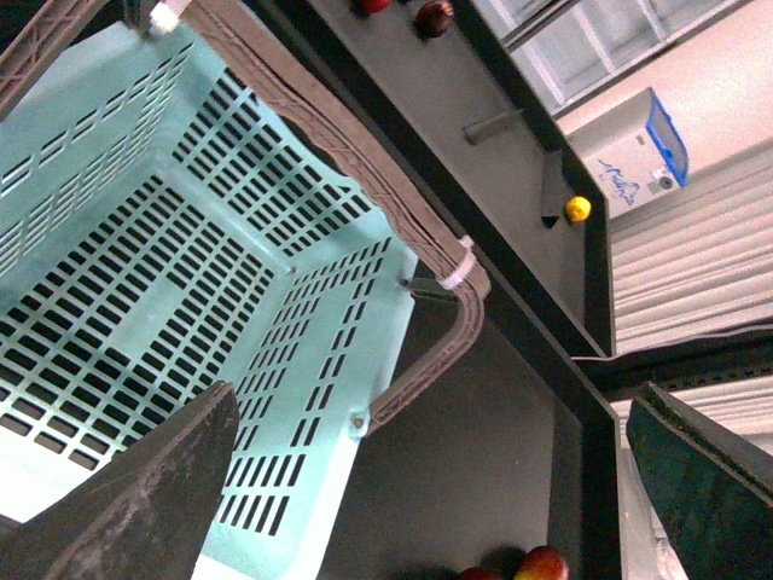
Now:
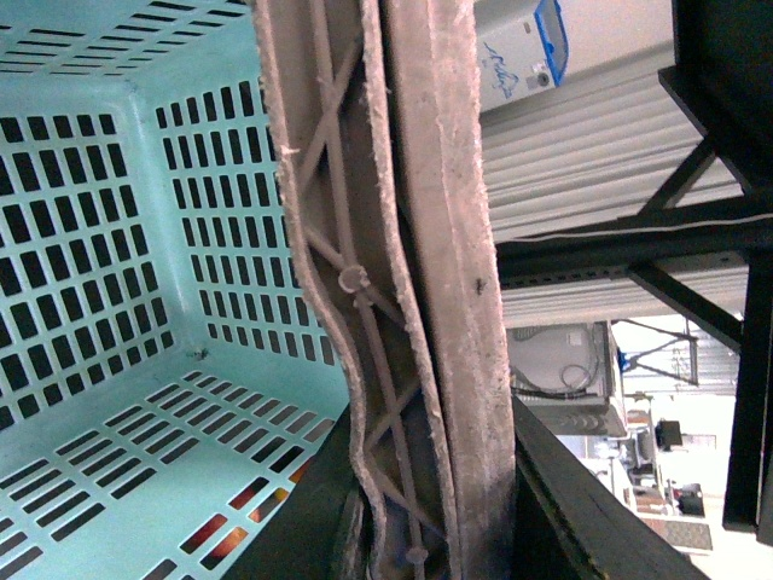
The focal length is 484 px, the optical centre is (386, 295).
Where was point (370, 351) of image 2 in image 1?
moved
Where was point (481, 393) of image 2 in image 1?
moved
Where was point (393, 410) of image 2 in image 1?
moved
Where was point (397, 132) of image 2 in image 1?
moved
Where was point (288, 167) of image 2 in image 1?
moved
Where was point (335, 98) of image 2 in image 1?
moved
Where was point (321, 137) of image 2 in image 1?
moved
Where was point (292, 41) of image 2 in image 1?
moved
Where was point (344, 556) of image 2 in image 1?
on the gripper
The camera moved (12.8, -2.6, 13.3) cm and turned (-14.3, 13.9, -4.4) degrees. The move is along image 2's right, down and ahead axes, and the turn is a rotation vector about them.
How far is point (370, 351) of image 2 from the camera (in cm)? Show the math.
Match in image 1: it moved, so can't triangulate
Depth ≈ 7.6 cm
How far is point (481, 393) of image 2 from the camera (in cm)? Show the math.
Match in image 1: it moved, so can't triangulate
Depth ≈ 7.3 cm
